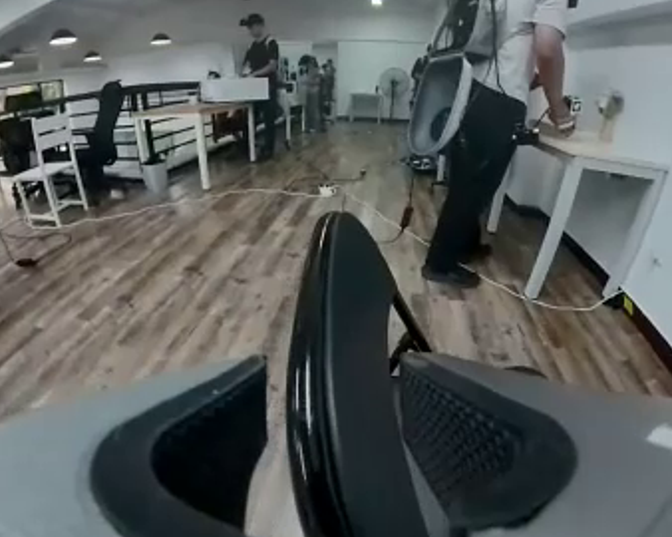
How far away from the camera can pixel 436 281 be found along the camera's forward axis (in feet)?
5.248

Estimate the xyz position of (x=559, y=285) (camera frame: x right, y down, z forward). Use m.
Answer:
(1.290, 0.142, 1.534)

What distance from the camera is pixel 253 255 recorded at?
5.851 feet

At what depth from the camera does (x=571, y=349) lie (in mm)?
1160

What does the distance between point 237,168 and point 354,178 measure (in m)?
1.464

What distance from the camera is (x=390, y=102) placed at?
5158 millimetres

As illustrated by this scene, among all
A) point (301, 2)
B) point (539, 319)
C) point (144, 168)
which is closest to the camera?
point (539, 319)

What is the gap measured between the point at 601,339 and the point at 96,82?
315.29 inches

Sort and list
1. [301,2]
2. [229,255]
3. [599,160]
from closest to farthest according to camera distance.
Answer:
[599,160] → [229,255] → [301,2]

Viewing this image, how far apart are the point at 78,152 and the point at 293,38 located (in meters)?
4.235

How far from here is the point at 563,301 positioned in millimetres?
1420

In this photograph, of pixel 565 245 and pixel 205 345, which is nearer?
pixel 205 345

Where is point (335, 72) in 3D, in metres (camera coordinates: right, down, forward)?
(-0.012, -3.674, 4.891)

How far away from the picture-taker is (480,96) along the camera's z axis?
3.488 feet

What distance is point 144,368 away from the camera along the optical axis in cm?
106.1

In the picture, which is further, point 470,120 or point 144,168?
point 144,168

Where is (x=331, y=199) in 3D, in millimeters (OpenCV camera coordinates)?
(-44, -601, 2584)

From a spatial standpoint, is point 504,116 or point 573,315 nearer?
point 504,116

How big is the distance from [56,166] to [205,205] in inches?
56.21

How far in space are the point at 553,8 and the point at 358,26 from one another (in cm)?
487.1

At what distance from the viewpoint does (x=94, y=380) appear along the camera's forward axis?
973mm

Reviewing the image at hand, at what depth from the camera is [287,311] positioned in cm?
140.2

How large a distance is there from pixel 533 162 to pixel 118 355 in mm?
3082
